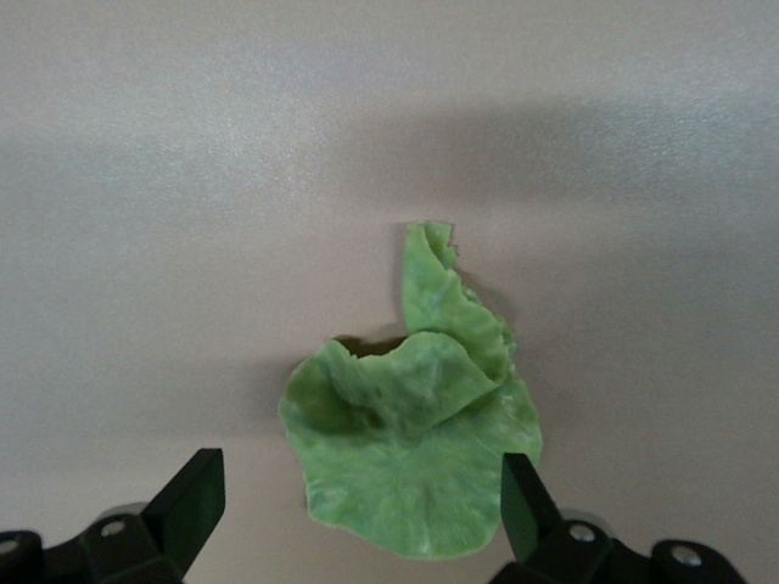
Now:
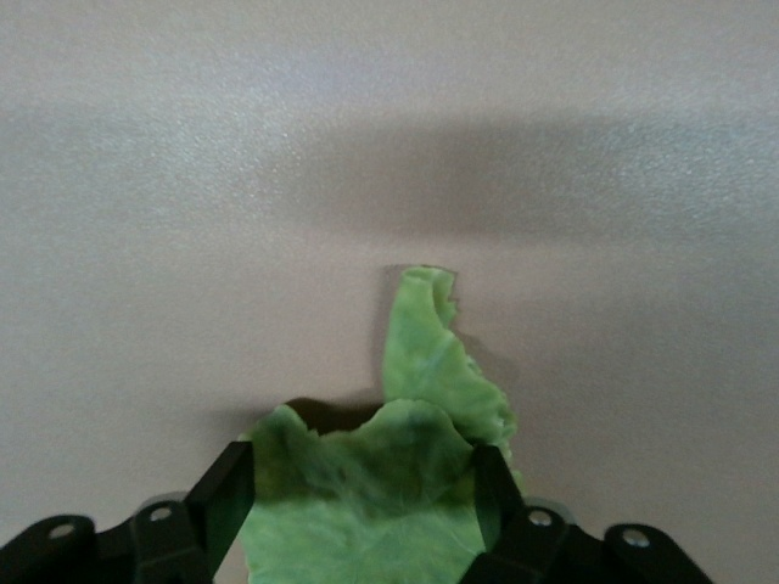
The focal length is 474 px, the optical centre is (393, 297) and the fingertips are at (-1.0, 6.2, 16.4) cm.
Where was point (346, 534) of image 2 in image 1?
[385, 444]
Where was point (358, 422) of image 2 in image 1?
[388, 349]
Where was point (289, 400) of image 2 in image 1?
[329, 339]
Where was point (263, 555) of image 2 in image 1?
[318, 467]
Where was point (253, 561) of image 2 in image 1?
[310, 473]
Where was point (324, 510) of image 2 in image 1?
[366, 424]
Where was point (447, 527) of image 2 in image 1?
[469, 431]
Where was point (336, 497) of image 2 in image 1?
[374, 412]
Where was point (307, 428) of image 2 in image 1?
[347, 356]
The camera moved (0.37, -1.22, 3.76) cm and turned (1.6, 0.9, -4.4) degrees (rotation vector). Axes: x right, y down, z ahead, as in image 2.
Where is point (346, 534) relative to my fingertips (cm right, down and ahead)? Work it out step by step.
Match in image 1: (385, 444)
Lens distortion: small
With the camera's turn undone = (385, 444) rotated by (-1.6, -0.9, 4.4) degrees = (366, 457)
Shift in y = 457 - 534 = -77 px
Pixels from centre = 457 - 297 = 160 px
Depth = (focal length * move down - pixels from centre * move ahead) / shift = (474 * (-1.22) - 160 * 3.76) / (-77) = (-578.28 - 601.6) / (-77) = -1179.88 / (-77) = 15.3 cm
Right of the camera = (x - centre x) * depth / focal length = (346 - 393) * 15.3 / 474 = -1.5 cm
Down from the camera = (y - centre y) * depth / focal length = (534 - 297) * 15.3 / 474 = 7.7 cm
Offset = (right, down, depth) - fingertips = (-1.5, 7.7, 15.3) - (-1.0, 6.2, 16.4) = (-0.5, 1.5, -1.1) cm
Between the fingers? maybe
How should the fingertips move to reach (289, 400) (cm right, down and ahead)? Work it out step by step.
Match in image 1: (329, 339)
Lens distortion: small
With the camera's turn undone = (329, 339) rotated by (-1.6, -0.9, 4.4) degrees = (318, 347)
Shift in y = 347 - 400 = -53 px
Pixels from centre = 347 - 297 = 50 px
Depth = (focal length * move down - pixels from centre * move ahead) / shift = (474 * (-1.22) - 50 * 3.76) / (-53) = (-578.28 - 188) / (-53) = -766.28 / (-53) = 14.5 cm
Right of the camera = (x - centre x) * depth / focal length = (289 - 393) * 14.5 / 474 = -3.2 cm
Down from the camera = (y - centre y) * depth / focal length = (400 - 297) * 14.5 / 474 = 3.2 cm
Offset = (right, down, depth) - fingertips = (-3.2, 3.2, 14.5) - (-1.0, 6.2, 16.4) = (-2.2, -3.0, -1.9) cm
Between the fingers? no
